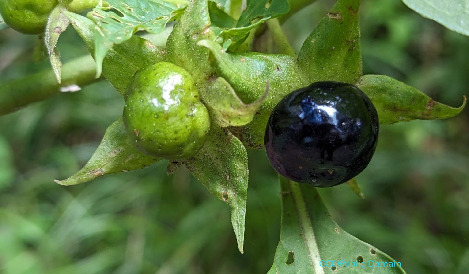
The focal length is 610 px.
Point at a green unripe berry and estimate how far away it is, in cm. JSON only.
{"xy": [165, 112], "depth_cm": 8.0}
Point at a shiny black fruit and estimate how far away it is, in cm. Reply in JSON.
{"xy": [322, 133], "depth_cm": 8.3}
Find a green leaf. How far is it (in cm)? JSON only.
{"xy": [224, 174], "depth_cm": 8.6}
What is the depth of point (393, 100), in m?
0.091
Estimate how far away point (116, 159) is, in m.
0.089
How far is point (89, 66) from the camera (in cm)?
10.8
